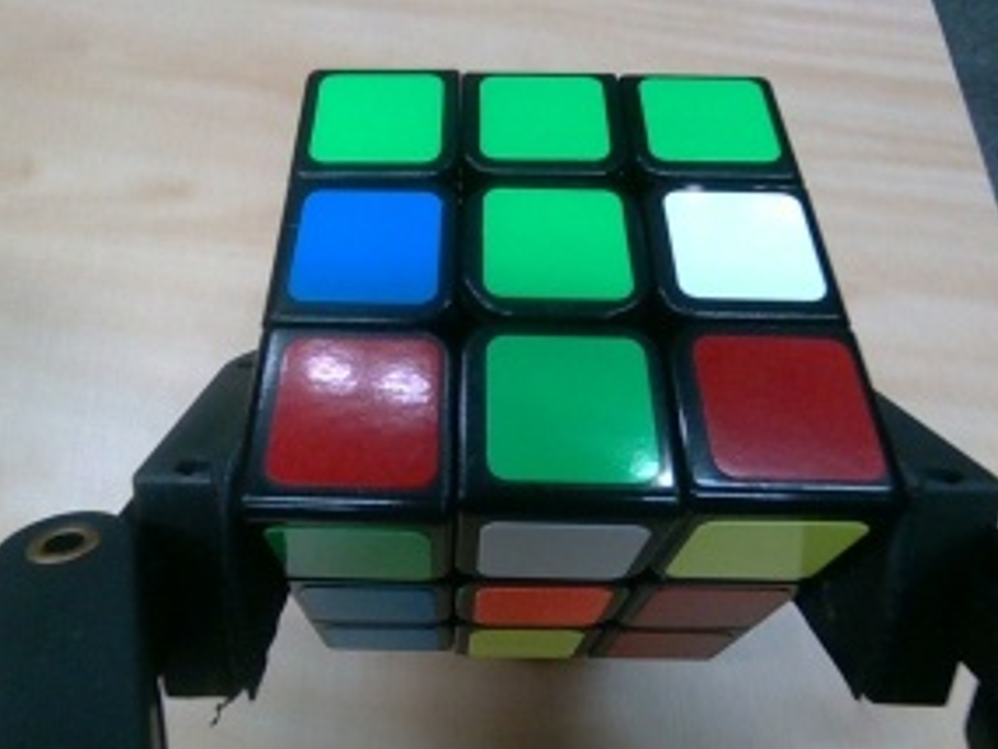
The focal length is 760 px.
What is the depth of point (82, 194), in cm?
21.6
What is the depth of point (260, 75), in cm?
25.2
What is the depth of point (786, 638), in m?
0.141
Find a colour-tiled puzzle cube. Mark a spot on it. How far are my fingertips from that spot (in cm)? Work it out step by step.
Where the fingertips would meet: pixel (510, 407), depth ≈ 11.2 cm
Colour-tiled puzzle cube: pixel (569, 460), depth ≈ 5.8 cm
Forward = object depth − fingertip depth = 5.8 − 11.2 = -5.4 cm
Right of the fingertips ≈ 0.0 cm
Down from the fingertips ≈ 0.1 cm
Straight-line distance = √(forward² + right² + down²) = √((-5.4)² + 0.0² + 0.1²) = 5.4 cm
